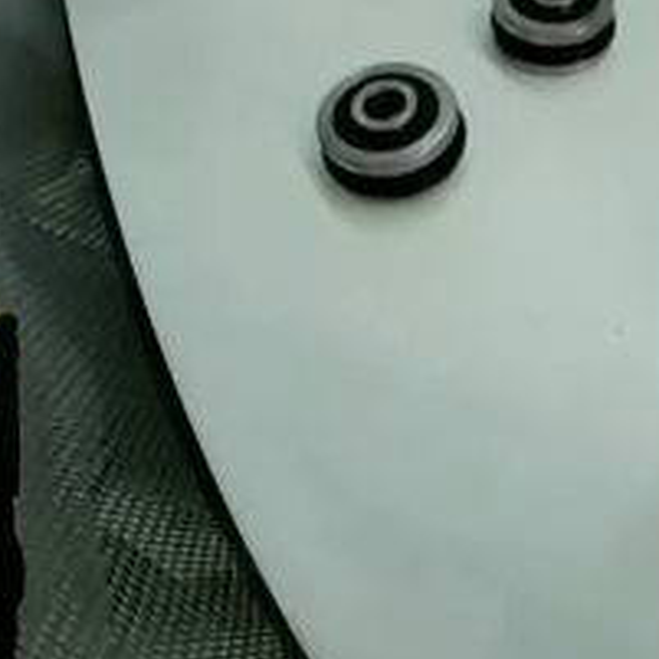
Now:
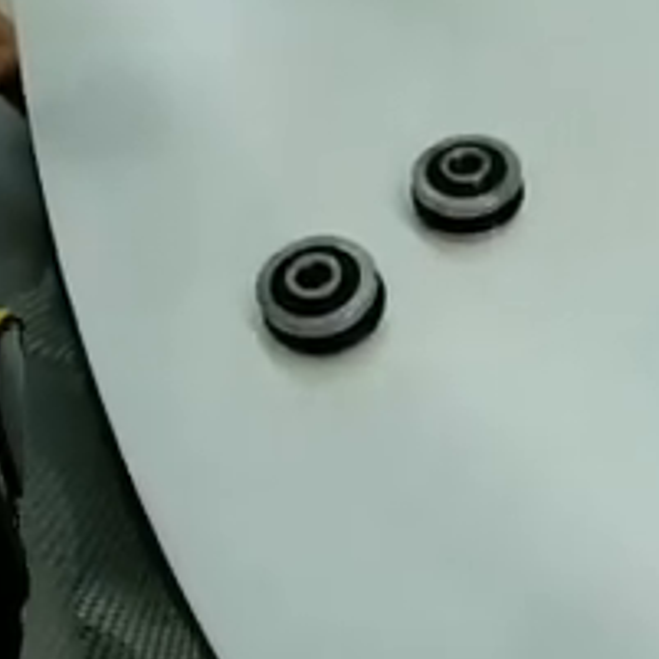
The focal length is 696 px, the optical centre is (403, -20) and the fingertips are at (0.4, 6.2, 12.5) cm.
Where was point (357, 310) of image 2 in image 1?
[434, 146]
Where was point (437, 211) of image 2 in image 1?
[522, 38]
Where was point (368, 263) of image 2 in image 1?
[447, 93]
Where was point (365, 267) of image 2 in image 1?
[444, 96]
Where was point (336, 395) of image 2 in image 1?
[405, 243]
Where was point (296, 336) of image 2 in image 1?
[361, 175]
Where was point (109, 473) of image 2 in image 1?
[137, 350]
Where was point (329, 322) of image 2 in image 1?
[401, 159]
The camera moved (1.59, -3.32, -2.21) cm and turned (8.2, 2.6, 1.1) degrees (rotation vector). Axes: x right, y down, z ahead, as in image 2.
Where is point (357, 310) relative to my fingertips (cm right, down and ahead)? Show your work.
Same point in image 1: (434, 146)
Lens distortion: too large to triangulate
Depth ~ 20.8 cm
Right of the camera ~ -1.5 cm
Down from the camera ~ 10.7 cm
Offset = (right, down, depth) - fingertips = (-1.5, 10.7, 20.8) - (0.4, 6.2, 12.5) = (-1.9, 4.5, 8.3) cm
Would the fingertips close on that exact spot? no
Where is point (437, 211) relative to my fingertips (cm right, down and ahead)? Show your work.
Same point in image 1: (522, 38)
Lens distortion: too large to triangulate
Depth ~ 24.7 cm
Right of the camera ~ 1.3 cm
Down from the camera ~ 8.5 cm
Offset = (right, down, depth) - fingertips = (1.3, 8.5, 24.7) - (0.4, 6.2, 12.5) = (0.9, 2.3, 12.2) cm
Would the fingertips close on that exact spot? no
